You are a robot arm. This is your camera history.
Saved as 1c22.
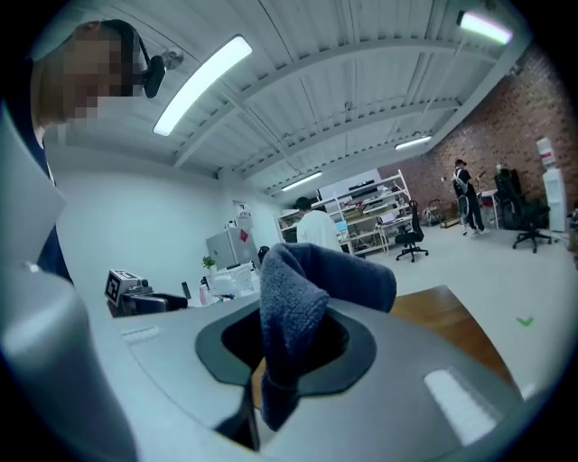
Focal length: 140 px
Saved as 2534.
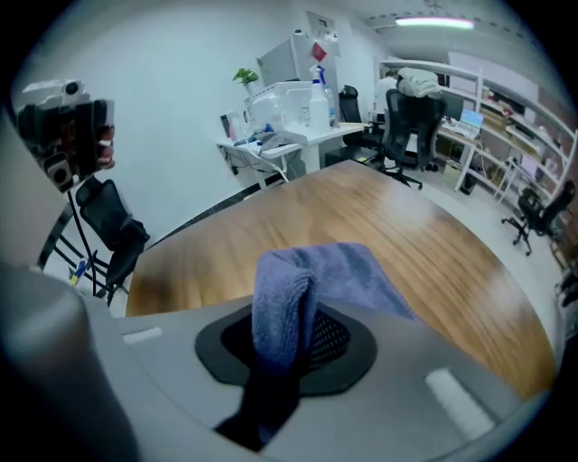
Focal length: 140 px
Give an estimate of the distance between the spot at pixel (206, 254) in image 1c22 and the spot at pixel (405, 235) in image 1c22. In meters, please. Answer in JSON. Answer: {"answer_m": 3.56}
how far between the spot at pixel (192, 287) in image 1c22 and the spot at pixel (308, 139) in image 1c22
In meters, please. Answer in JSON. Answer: {"answer_m": 3.14}
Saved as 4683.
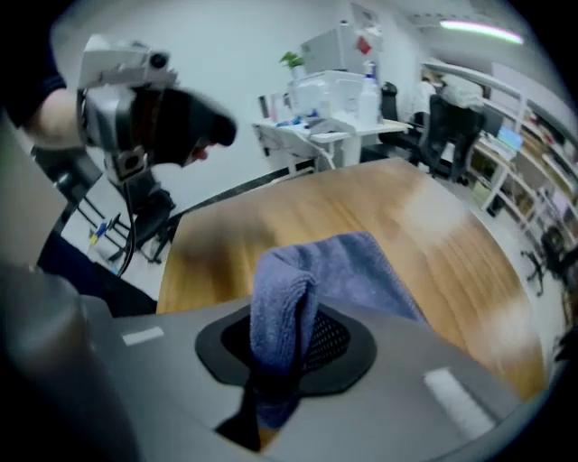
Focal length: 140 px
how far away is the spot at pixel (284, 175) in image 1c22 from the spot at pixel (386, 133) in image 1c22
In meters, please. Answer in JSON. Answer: {"answer_m": 2.99}
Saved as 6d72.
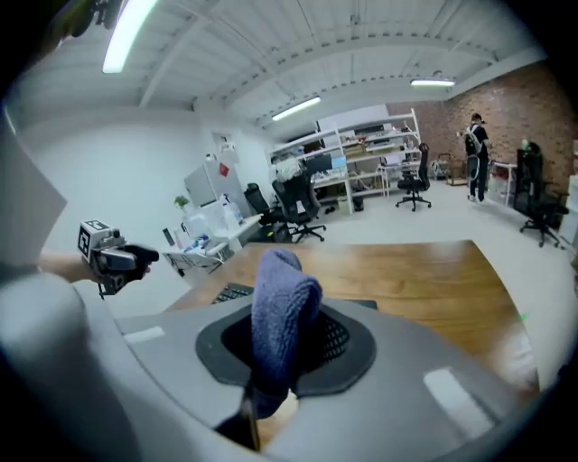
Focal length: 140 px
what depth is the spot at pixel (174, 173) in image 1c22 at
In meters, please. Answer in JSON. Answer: {"answer_m": 1.63}
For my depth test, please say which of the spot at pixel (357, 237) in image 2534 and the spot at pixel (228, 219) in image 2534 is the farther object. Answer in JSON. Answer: {"answer": "spot at pixel (228, 219) in image 2534"}
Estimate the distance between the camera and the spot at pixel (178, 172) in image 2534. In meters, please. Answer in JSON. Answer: {"answer_m": 1.07}
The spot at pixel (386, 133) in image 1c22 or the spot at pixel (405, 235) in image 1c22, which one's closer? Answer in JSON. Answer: {"answer": "spot at pixel (405, 235) in image 1c22"}
